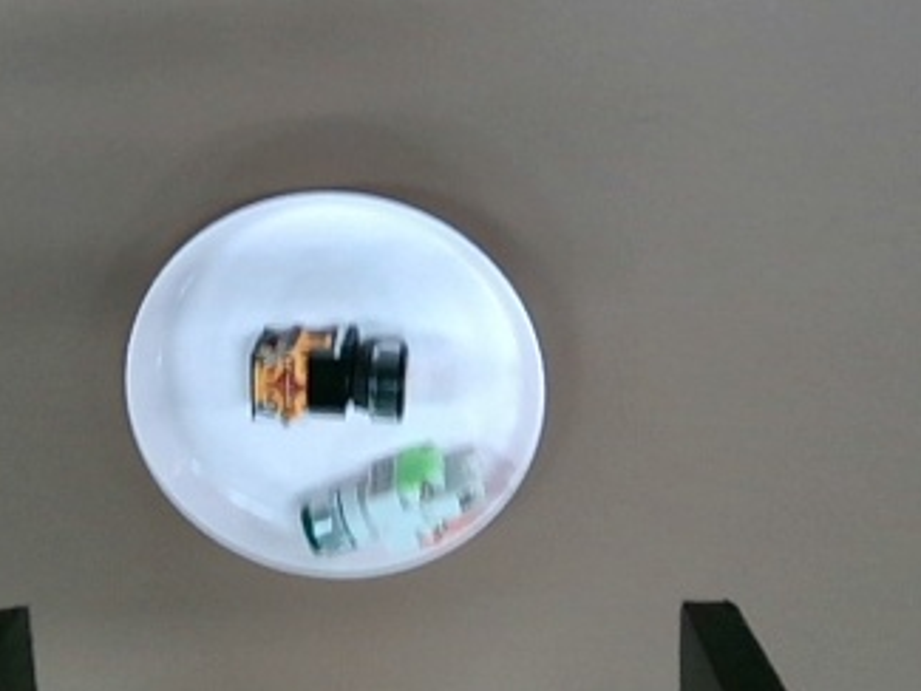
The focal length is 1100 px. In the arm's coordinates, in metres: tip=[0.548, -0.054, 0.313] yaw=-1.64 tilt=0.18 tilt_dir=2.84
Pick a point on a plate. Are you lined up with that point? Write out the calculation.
Plate: pixel (199, 454)
Going straight down, the gripper lands at: (425, 155)
Gap right in the image ~ -0.104 m
Gap up in the image ~ -0.139 m
Image right, in the arm's axes = (cos(yaw), sin(yaw)) = (cos(-1.64), sin(-1.64)) = (-0.069, -0.998)
Image up, in the arm's axes = (-sin(yaw), cos(yaw)) = (0.998, -0.069)
Move = gap right * image right + gap up * image up = -0.104 * (-0.069, -0.998) + (-0.139) * (0.998, -0.069) = (-0.132, 0.113) m
Goal = tip + move = (0.548, -0.054) + (-0.132, 0.113) = (0.416, 0.059) m
Distance to move = sqrt((-0.132)**2 + 0.113**2) = 0.174 m
Lined up (within 0.02 m)? 0.174 >= 0.02, so no
